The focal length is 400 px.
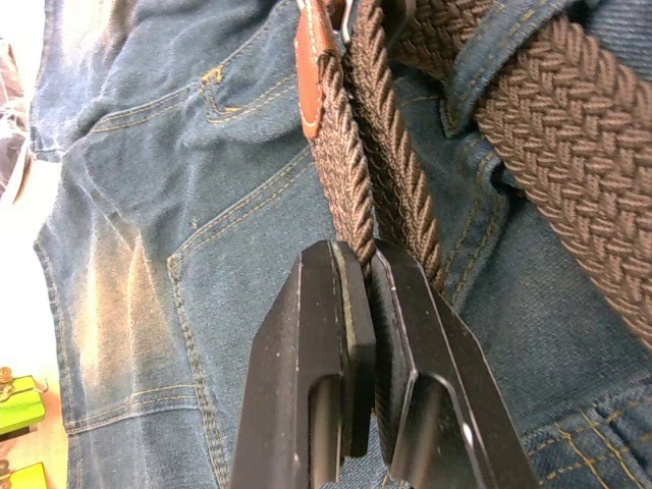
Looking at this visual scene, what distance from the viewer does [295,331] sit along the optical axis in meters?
0.06

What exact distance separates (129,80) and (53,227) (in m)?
0.18

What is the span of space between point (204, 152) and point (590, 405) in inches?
7.45

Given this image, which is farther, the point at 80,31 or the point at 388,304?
the point at 80,31

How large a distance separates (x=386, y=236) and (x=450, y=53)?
0.183ft

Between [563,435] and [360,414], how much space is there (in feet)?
0.24

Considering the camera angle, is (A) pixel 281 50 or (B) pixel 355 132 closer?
(B) pixel 355 132

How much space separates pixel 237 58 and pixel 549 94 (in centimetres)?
14.0

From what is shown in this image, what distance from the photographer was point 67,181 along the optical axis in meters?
0.29

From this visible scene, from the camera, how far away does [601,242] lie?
8.6 centimetres

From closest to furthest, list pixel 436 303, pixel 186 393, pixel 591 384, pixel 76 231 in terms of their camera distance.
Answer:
pixel 436 303, pixel 591 384, pixel 186 393, pixel 76 231

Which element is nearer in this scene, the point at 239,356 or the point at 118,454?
the point at 239,356

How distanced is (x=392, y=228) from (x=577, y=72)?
54 millimetres

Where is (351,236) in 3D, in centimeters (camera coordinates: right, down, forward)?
(0.5, -0.1, 8.3)

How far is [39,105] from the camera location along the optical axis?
391 mm

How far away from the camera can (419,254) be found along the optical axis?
84 millimetres

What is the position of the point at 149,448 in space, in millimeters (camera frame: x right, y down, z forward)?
(-103, 120, 233)

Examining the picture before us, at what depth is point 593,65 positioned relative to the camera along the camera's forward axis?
3.47 inches

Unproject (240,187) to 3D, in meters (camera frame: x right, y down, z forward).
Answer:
(-0.041, -0.027, 0.194)

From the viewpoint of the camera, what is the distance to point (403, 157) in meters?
0.09

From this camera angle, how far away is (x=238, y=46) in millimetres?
189

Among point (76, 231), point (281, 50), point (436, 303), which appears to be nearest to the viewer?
point (436, 303)

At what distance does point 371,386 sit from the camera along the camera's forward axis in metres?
0.07
